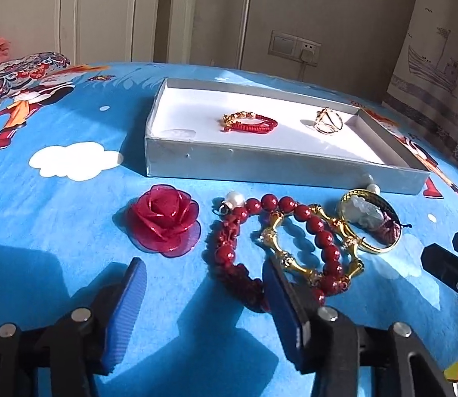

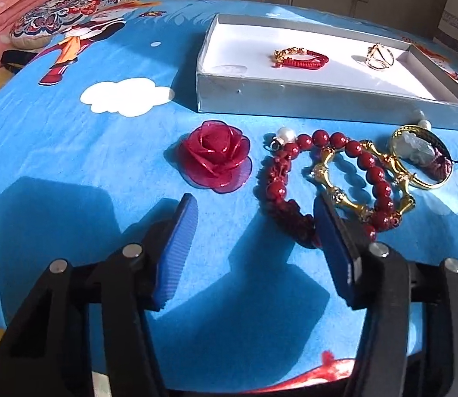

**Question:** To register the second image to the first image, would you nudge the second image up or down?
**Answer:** down

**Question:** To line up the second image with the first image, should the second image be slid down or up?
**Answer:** down

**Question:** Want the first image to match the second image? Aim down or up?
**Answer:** down

